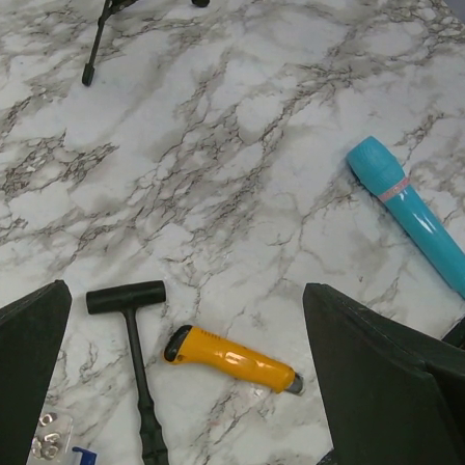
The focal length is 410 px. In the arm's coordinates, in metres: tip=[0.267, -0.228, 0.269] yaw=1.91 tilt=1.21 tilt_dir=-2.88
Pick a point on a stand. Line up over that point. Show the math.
Stand: pixel (112, 5)
Where the gripper would land: (147, 349)
Gap right in the image ≈ -0.059 m
Gap up in the image ≈ 0.378 m
Image right, in the arm's axes = (cos(yaw), sin(yaw)) = (cos(1.91), sin(1.91)) = (-0.333, 0.943)
Image up, in the arm's axes = (-sin(yaw), cos(yaw)) = (-0.943, -0.333)
Move = gap right × image right + gap up × image up = -0.059 × (-0.333, 0.943) + 0.378 × (-0.943, -0.333) = (-0.337, -0.182) m
Target = tip + move = (0.267, -0.228) + (-0.337, -0.182) = (-0.070, -0.410) m
Length of the move = √((-0.337)² + (-0.182)²) = 0.383 m
Lined up already (within 0.02 m)? 0.383 ≥ 0.02, so no
